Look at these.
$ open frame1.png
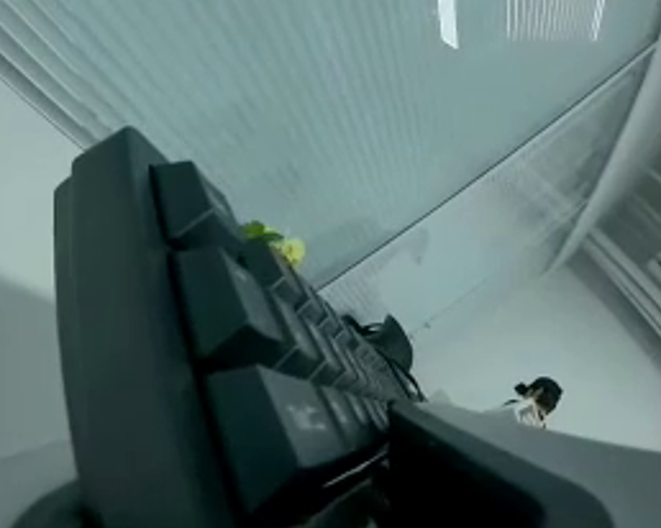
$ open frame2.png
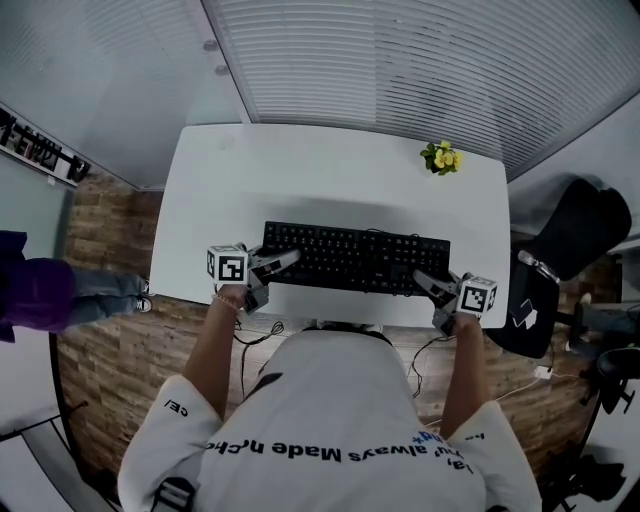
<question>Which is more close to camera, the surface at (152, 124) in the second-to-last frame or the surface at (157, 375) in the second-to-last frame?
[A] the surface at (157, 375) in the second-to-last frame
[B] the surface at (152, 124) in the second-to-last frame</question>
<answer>A</answer>
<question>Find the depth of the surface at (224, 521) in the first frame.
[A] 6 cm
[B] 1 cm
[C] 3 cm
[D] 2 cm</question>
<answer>A</answer>
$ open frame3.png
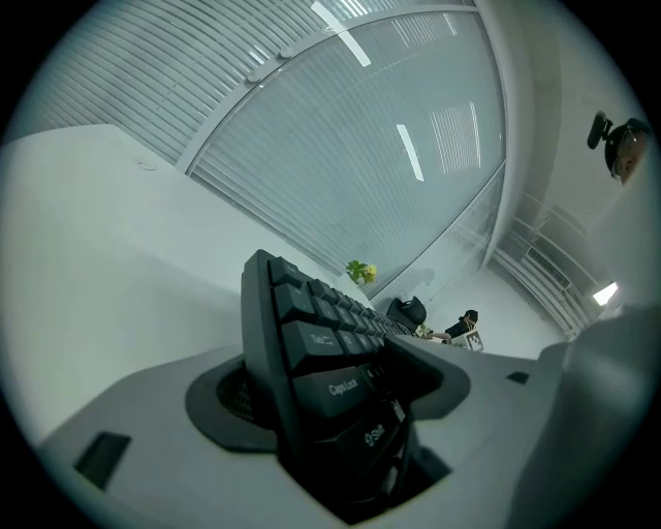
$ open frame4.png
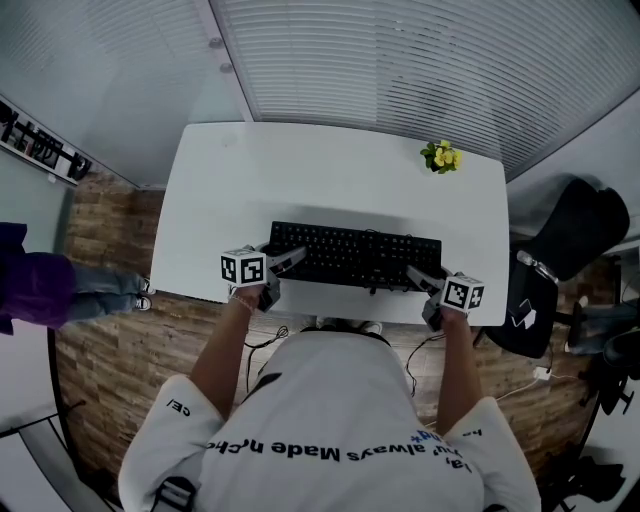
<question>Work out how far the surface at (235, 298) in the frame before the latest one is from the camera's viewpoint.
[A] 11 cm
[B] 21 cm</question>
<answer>B</answer>
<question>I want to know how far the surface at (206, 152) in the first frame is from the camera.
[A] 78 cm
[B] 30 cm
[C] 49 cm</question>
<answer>C</answer>
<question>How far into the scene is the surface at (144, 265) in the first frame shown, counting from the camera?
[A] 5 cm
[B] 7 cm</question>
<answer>B</answer>
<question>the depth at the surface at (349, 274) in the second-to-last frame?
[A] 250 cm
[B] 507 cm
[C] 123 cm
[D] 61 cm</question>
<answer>D</answer>
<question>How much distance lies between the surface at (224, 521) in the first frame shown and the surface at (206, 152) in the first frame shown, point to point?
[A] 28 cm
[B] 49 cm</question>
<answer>B</answer>
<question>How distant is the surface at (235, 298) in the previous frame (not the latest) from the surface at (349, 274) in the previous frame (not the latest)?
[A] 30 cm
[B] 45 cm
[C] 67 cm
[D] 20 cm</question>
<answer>B</answer>
